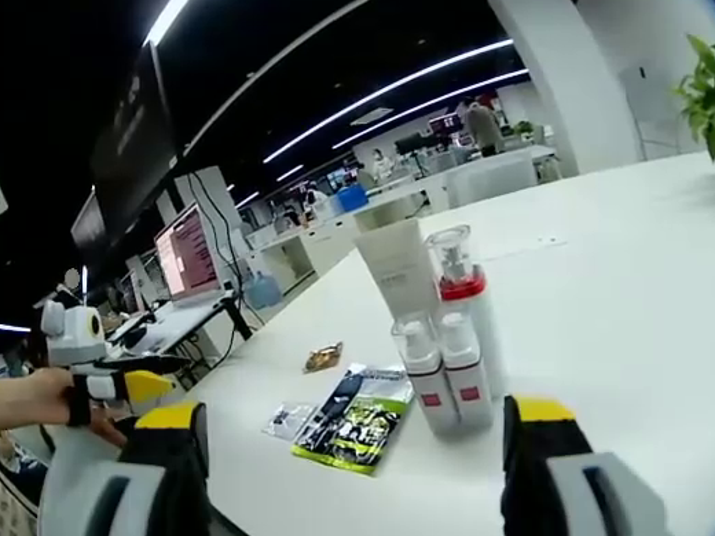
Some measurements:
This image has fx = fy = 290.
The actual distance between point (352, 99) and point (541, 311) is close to 197.0 in.
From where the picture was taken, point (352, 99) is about 171.3 in away.
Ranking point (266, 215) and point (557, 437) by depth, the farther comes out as point (266, 215).
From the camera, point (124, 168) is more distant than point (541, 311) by 8.4 in.
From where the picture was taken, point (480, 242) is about 25.6 in away.
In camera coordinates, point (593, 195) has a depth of 22.9 in.
